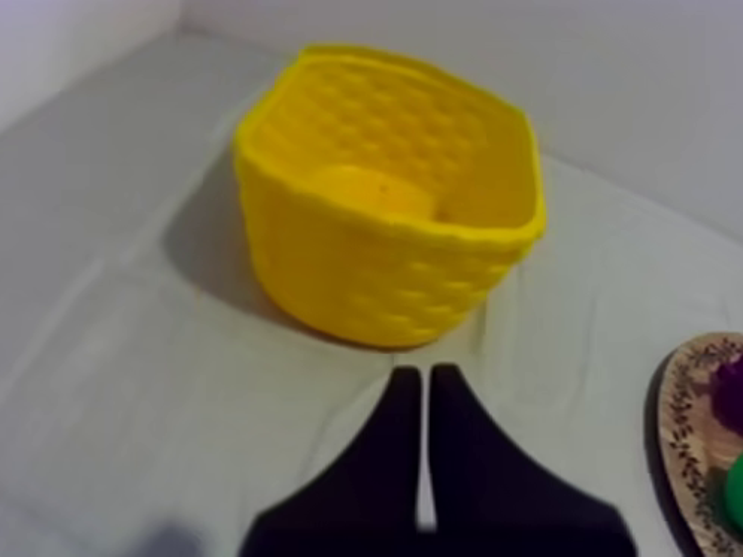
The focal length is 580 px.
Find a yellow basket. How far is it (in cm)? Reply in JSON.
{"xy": [384, 153], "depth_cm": 52.8}
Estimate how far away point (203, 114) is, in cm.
54.4
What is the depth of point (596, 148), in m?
0.703
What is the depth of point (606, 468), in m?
0.366
